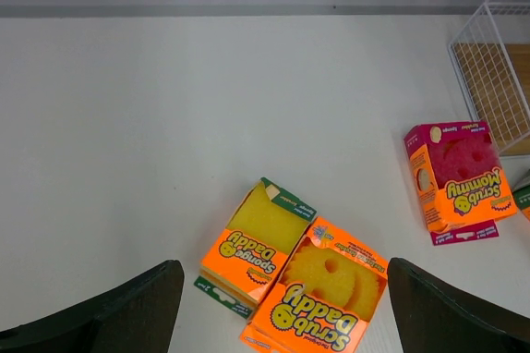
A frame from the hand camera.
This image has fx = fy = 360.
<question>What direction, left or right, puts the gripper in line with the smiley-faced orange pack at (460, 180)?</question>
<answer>Confirmed: right.</answer>
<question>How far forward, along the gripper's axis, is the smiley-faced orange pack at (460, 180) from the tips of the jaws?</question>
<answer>24.6 centimetres ahead.</answer>
